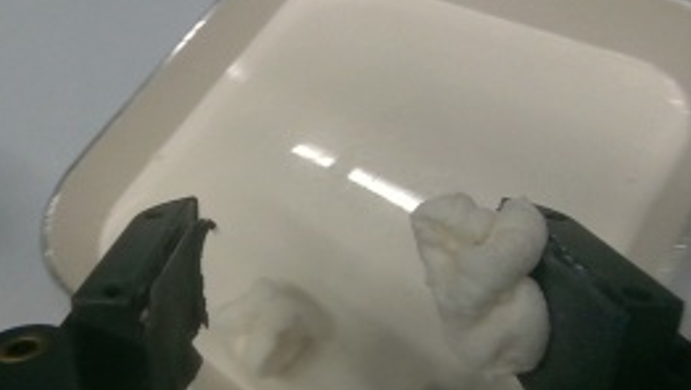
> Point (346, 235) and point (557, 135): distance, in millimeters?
63 mm
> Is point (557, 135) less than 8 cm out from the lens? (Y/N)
N
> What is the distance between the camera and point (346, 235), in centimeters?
15.9 cm
